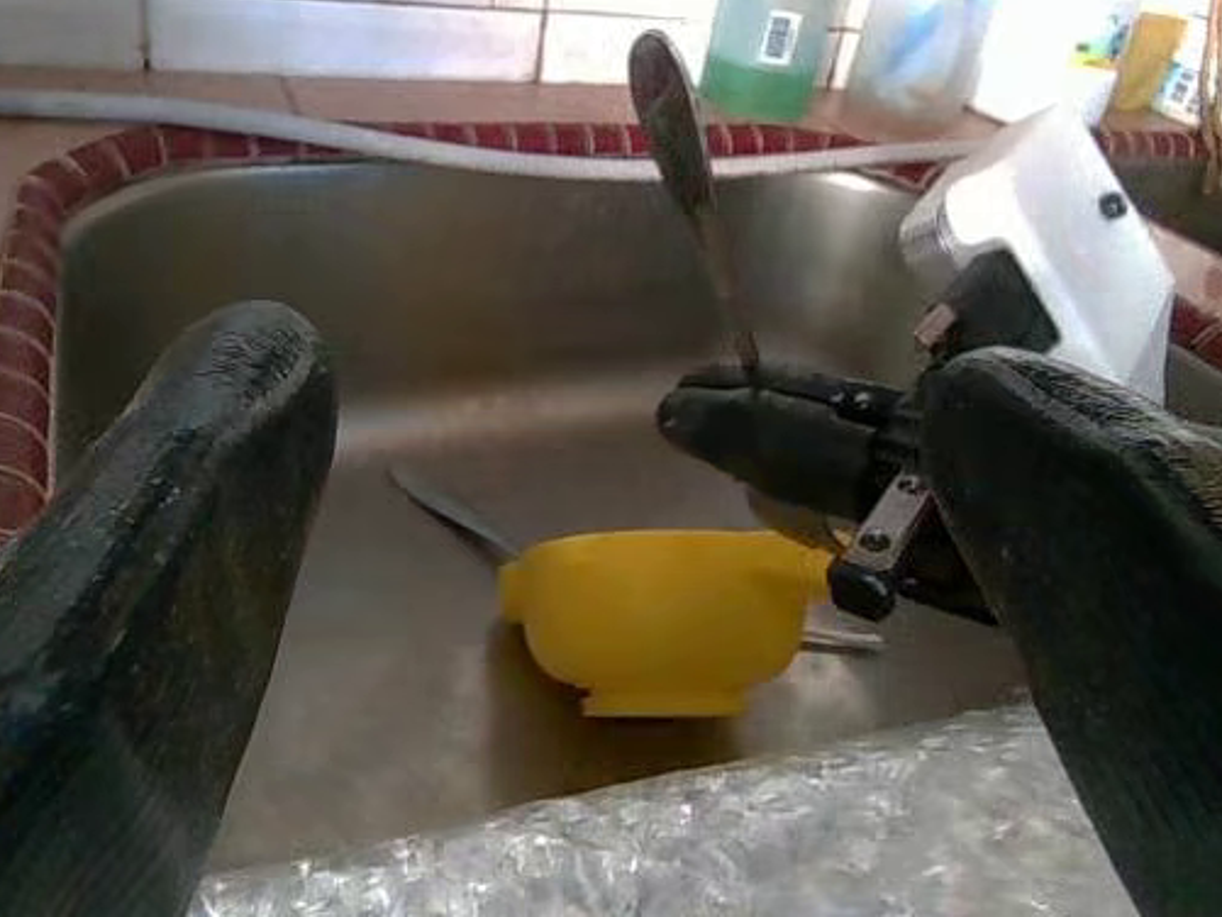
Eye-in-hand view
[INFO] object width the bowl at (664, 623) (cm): 6.5
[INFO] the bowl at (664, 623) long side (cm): 10.6
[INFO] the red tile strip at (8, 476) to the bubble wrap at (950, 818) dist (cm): 19.5
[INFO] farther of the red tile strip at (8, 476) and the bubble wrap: red tile strip
